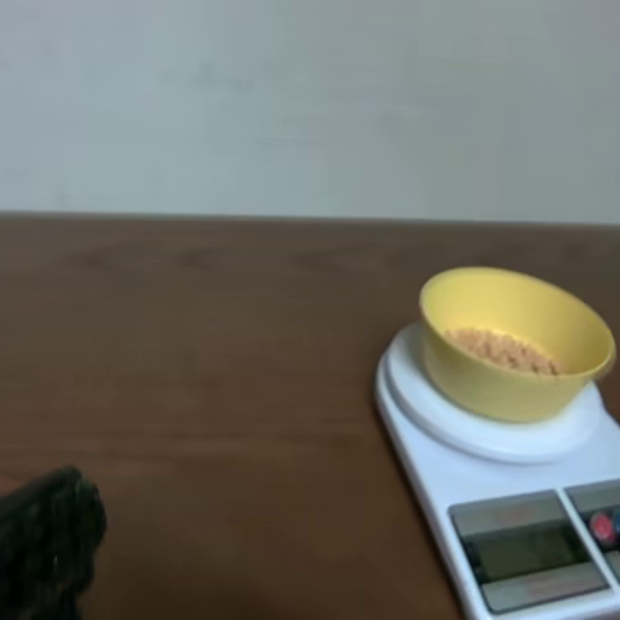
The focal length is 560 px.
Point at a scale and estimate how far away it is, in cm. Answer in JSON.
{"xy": [522, 484], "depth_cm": 30.5}
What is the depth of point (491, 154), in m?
0.659
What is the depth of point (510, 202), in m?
0.704
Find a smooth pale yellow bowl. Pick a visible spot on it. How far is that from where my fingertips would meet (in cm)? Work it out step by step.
Where the fingertips would meet: at (361, 508), depth ≈ 9.5 cm
Smooth pale yellow bowl: at (476, 298), depth ≈ 39.1 cm
Ahead = object depth − fingertip depth = 39.1 − 9.5 = 29.6 cm
Right of the fingertips ≈ 7.7 cm
Down from the fingertips ≈ -4.2 cm
Distance = √(ahead² + right² + down²) = √(29.6² + 7.7² + (-4.2)²) = 30.9 cm
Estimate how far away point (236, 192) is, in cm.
59.2
